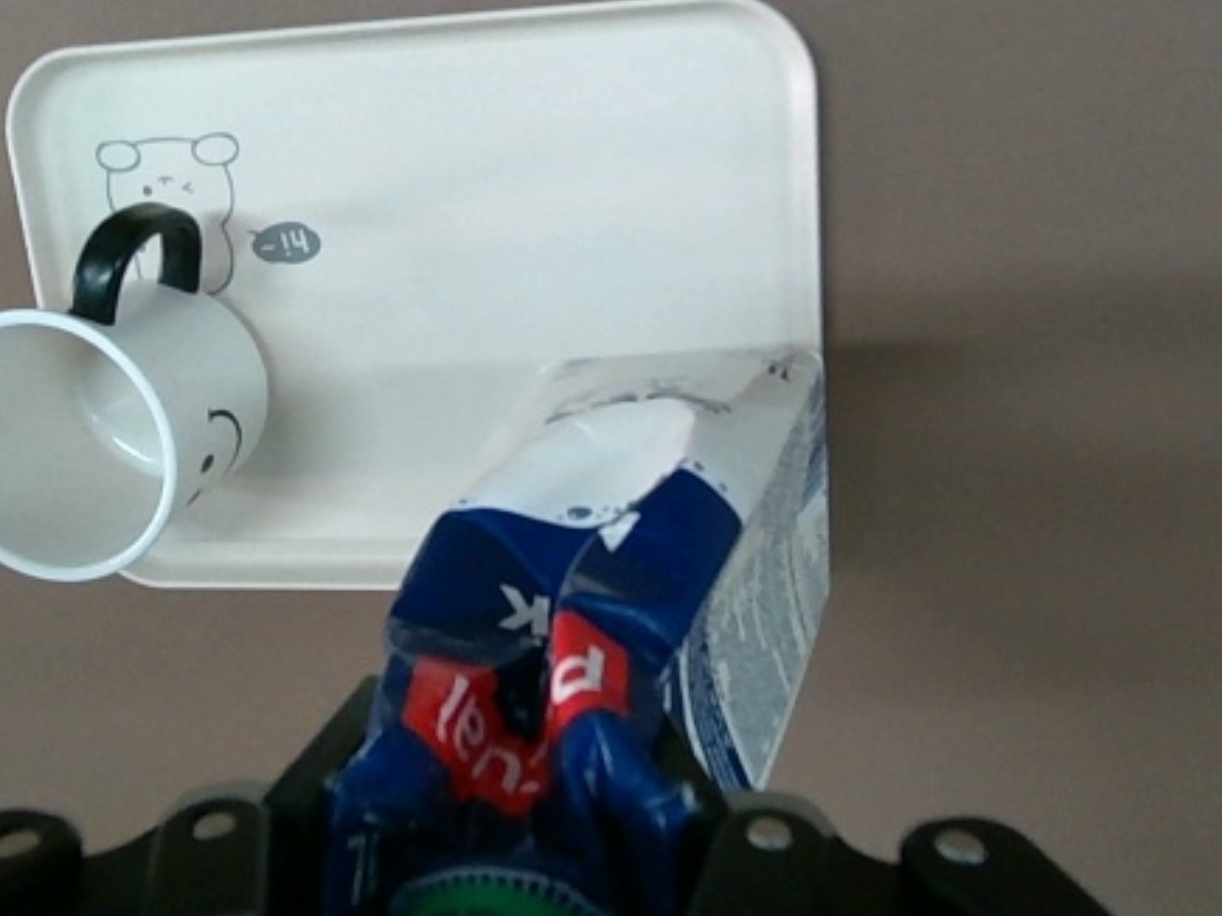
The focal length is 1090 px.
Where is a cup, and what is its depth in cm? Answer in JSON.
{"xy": [71, 428], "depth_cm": 42.9}
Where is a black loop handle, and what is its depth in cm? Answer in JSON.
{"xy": [110, 245], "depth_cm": 35.8}
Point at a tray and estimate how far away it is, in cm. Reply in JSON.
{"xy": [453, 203], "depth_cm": 40.8}
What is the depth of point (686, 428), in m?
0.236
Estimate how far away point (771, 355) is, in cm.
39.7
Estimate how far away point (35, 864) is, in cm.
10.6
